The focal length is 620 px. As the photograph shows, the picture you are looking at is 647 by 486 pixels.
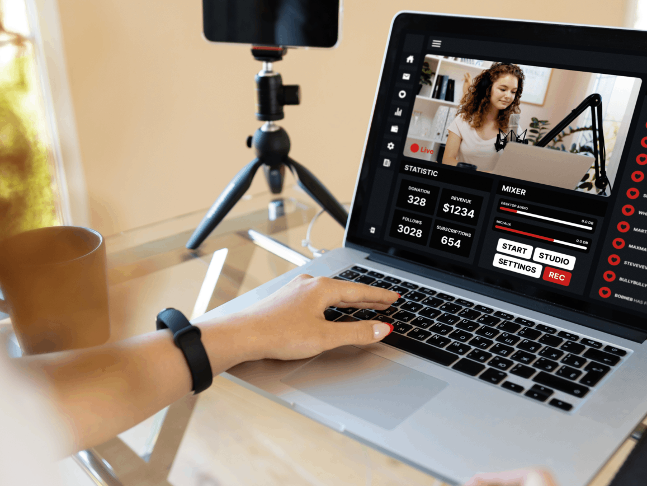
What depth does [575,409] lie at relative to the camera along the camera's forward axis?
0.53 meters

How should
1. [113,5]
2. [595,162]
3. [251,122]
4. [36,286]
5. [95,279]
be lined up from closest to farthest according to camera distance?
[36,286] < [95,279] < [595,162] < [113,5] < [251,122]

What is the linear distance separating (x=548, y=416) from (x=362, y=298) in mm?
236

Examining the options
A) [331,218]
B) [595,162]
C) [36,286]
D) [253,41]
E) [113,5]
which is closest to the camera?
[36,286]

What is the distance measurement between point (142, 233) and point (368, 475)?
1.85 ft

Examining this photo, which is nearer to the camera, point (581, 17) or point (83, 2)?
point (83, 2)

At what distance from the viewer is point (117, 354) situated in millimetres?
564

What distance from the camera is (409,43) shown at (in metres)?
0.79

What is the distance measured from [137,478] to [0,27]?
486mm

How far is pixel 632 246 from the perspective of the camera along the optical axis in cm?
66

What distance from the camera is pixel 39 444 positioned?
385 mm

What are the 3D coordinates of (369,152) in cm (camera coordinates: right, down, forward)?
(6, -12, 82)

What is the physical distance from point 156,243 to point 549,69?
0.65 meters

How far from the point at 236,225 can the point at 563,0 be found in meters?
2.10

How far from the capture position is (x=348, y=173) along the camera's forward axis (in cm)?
218

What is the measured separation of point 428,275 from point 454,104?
0.70 ft

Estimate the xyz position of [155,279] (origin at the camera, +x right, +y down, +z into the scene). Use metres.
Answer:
(-0.25, 0.05, 0.91)

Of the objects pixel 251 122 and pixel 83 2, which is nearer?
pixel 83 2

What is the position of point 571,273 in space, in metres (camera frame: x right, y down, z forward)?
(0.28, 0.03, 0.69)

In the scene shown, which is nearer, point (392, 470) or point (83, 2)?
point (392, 470)

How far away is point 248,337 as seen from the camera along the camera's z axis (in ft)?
2.01

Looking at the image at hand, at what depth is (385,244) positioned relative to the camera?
0.82m

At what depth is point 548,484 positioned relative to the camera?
1.09 feet
